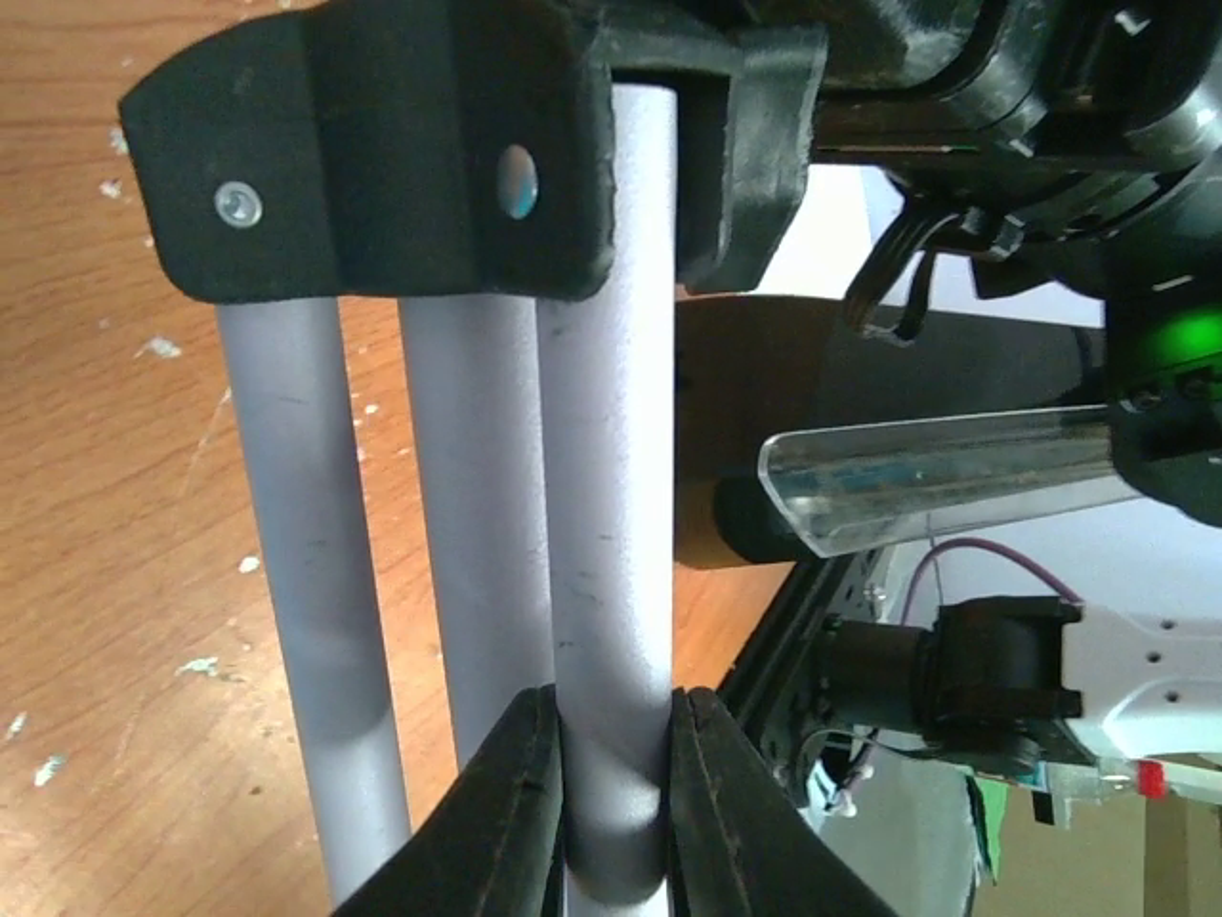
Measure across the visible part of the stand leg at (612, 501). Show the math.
Real size: about 1.1 cm
Endpoints: (549, 501), (671, 501)
Apparent size = 671 - 549 = 122 px
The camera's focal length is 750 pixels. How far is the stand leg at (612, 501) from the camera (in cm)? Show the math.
Distance from the camera = focal length * real size / apparent size = 750 * 1.1 / 122 = 6.8 cm
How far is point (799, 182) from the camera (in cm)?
6.8
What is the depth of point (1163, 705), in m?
0.329
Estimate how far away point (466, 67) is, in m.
0.059
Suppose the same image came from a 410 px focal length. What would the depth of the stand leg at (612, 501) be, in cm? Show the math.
Distance from the camera = focal length * real size / apparent size = 410 * 1.1 / 122 = 3.7 cm
